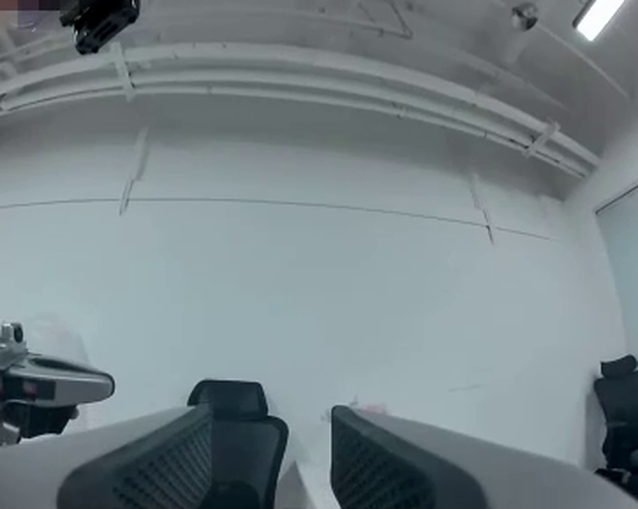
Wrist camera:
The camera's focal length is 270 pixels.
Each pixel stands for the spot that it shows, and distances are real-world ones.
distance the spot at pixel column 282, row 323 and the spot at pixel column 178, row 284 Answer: 0.57 m
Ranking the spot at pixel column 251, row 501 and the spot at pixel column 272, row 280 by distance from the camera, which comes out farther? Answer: the spot at pixel column 272, row 280
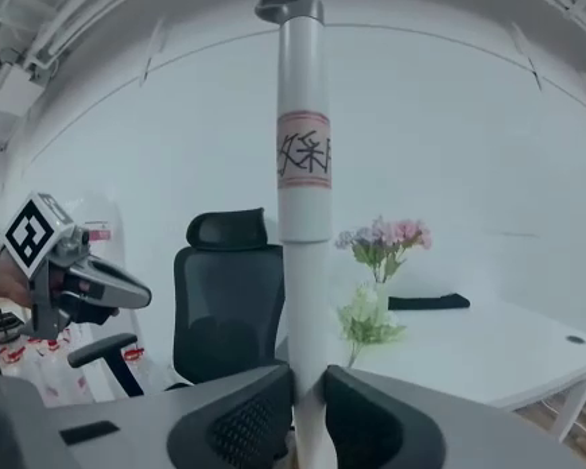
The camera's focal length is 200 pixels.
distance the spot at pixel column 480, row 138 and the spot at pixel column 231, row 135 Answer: 1.14 m
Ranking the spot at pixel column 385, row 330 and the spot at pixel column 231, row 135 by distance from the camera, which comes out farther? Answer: the spot at pixel column 231, row 135
